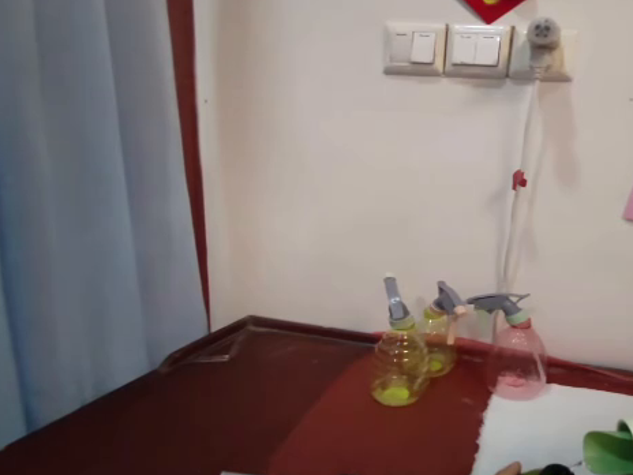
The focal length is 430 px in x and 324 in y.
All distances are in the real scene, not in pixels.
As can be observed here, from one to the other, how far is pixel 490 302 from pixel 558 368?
199 mm

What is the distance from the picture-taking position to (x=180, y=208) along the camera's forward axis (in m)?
0.70

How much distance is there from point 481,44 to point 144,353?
2.299 feet

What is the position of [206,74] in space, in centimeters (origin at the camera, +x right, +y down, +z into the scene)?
(-14.5, -31.7, 72.5)

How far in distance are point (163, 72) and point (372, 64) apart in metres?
0.24

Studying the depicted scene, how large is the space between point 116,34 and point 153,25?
0.193ft

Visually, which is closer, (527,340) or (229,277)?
(527,340)

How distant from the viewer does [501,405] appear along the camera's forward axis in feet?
1.72

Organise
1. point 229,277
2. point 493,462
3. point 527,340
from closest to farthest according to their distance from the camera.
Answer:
point 493,462 < point 527,340 < point 229,277

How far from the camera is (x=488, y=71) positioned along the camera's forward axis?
50.7cm

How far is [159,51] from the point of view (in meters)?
0.60

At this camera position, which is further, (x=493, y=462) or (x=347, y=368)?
(x=347, y=368)

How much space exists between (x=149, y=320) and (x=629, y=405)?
65.5 centimetres

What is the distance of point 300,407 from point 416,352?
0.543 feet

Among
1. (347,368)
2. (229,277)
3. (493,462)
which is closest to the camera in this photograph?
(493,462)

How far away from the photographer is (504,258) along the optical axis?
0.58m

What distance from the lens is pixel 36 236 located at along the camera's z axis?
0.58 meters

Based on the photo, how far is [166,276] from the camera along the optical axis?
0.71 metres

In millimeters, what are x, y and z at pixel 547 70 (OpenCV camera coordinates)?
(269, -272, 451)

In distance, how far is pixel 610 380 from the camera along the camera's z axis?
20.88 inches

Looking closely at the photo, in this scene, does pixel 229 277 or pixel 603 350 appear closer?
pixel 603 350

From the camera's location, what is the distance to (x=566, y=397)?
0.51m

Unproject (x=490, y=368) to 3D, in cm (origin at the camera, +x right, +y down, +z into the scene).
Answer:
(23.2, 24.2, 56.4)
